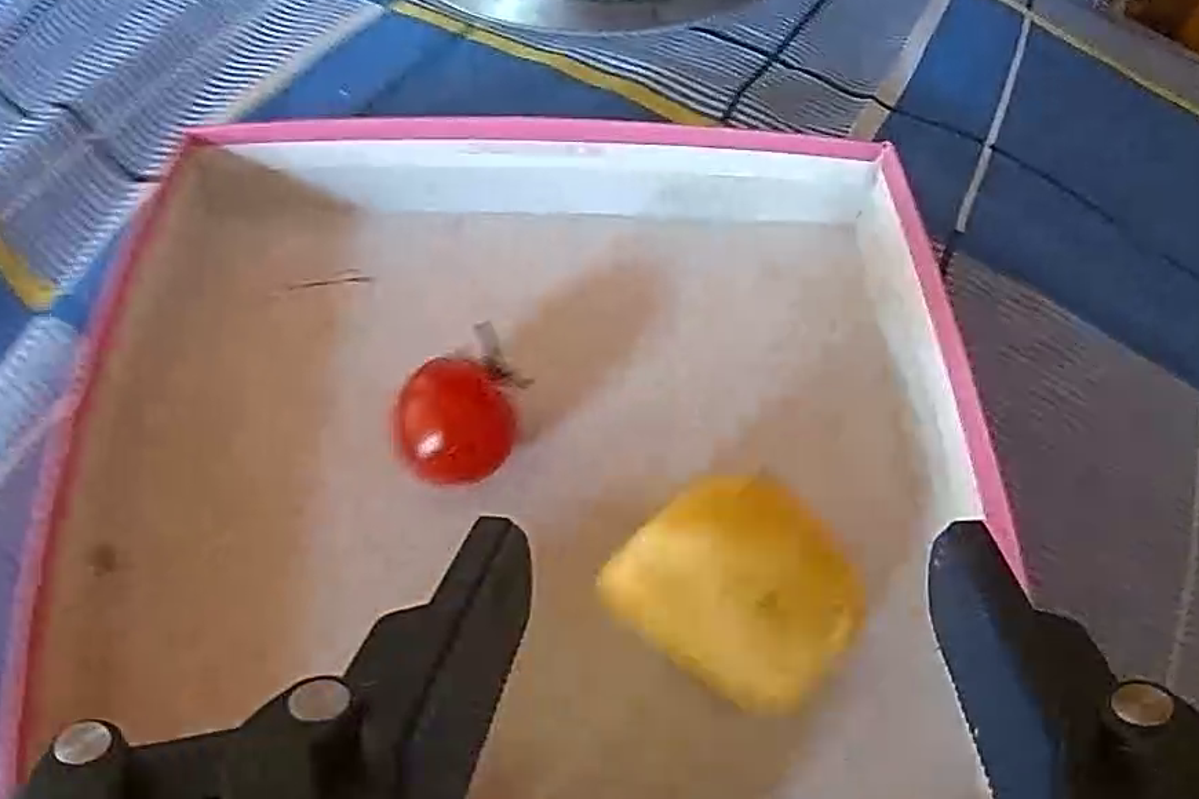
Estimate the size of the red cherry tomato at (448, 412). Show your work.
True span ≈ 2.5 cm
Opposite edges: (425, 364), (479, 478)
Span in the image = √((479 - 425)² + (478 - 364)²) = 126 px
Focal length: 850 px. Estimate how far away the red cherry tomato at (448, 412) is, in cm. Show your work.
Distance from the camera = focal length × true span / span in the image = 850 × 2.5 / 126 = 16.9 cm
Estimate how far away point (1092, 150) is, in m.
0.282
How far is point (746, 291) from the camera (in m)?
0.212
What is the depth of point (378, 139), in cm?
19.2
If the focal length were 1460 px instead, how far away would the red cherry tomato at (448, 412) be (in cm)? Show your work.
Distance from the camera = focal length × true span / span in the image = 1460 × 2.5 / 126 = 29.0 cm
